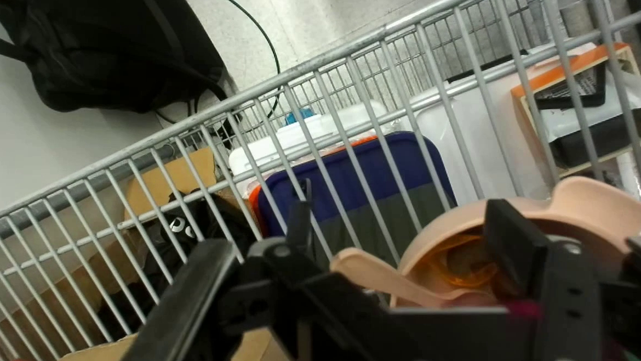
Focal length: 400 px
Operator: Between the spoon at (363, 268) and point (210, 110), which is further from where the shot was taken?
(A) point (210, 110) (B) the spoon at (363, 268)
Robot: (A) point (210, 110)
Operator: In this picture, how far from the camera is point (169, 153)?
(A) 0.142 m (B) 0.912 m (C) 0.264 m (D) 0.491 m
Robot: (B) 0.912 m
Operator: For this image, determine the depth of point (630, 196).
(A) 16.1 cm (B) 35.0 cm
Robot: (A) 16.1 cm
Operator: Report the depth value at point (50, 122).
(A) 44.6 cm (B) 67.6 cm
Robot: (B) 67.6 cm
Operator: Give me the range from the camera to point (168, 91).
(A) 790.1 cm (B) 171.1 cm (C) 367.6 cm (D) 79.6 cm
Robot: (D) 79.6 cm
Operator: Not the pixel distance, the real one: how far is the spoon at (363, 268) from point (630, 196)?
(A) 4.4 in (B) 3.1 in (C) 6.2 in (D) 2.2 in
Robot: (A) 4.4 in
